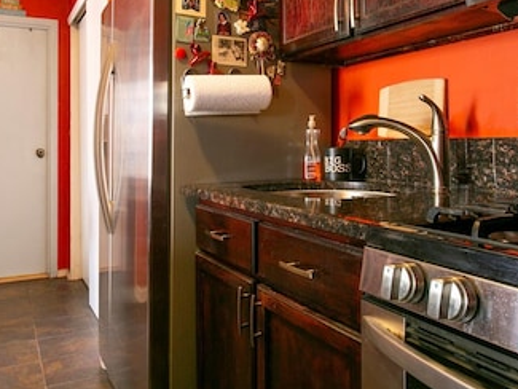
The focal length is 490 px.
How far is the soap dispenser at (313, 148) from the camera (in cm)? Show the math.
Opposite edges: (312, 114), (312, 182)
Actual size ≈ 26.6 cm
Size in pixels = 182 − 114 = 68 px
Depth = focal length × actual size ÷ size in pixels = 490 × 26.6 ÷ 68 = 191.7 cm
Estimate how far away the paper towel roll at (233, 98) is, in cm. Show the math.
Opposite edges: (182, 96), (273, 93)
Actual size ≈ 32.2 cm
Size in pixels = √((273 − 182)² + (96 − 93)²) = 91 px
Depth = focal length × actual size ÷ size in pixels = 490 × 32.2 ÷ 91 = 173.4 cm
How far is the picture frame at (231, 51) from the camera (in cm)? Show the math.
Opposite edges: (210, 51), (248, 51)
Actual size ≈ 14.2 cm
Size in pixels = 248 − 210 = 38 px
Depth = focal length × actual size ÷ size in pixels = 490 × 14.2 ÷ 38 = 183.1 cm
